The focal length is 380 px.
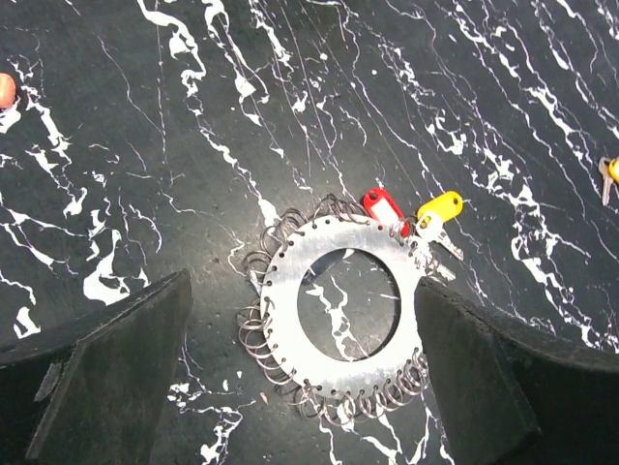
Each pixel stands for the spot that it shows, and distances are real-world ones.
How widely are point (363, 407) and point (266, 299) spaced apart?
0.358ft

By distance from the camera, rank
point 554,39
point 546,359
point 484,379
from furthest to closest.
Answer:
point 554,39 > point 484,379 > point 546,359

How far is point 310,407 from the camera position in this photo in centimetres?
27.5

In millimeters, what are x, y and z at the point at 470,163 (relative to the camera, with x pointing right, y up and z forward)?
(157, 67, 352)

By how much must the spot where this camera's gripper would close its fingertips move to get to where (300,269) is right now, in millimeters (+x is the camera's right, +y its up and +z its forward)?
(0, -7, 137)

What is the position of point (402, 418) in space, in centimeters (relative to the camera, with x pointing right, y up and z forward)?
(7.7, -14.1, 28.9)

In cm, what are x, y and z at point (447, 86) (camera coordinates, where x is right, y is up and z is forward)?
(14.0, 14.3, 36.3)

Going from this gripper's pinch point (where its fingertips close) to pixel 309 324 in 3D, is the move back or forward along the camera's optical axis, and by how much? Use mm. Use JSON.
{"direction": "forward", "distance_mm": 137}

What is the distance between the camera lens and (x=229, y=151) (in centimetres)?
29.8

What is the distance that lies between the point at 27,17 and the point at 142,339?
30.5cm

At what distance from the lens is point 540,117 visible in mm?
384

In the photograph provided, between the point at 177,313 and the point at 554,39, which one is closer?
the point at 177,313

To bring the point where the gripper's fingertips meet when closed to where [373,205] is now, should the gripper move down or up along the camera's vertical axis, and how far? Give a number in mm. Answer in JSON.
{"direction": "up", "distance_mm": 43}

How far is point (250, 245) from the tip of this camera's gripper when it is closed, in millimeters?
144

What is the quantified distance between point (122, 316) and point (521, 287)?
34.4cm

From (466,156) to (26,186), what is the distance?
0.358 metres

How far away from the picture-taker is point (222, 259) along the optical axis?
0.921 ft

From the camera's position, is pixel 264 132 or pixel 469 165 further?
pixel 469 165

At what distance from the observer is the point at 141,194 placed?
276 millimetres

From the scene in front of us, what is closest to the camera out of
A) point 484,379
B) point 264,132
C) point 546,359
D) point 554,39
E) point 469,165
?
point 546,359

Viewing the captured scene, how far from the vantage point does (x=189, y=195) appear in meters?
0.284

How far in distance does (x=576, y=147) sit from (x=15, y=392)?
1.575 ft

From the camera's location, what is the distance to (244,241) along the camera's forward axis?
0.287 m

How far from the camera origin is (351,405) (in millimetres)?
282

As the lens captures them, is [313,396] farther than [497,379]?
Yes

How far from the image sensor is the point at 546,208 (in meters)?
0.363

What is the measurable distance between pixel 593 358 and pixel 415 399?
0.252 meters
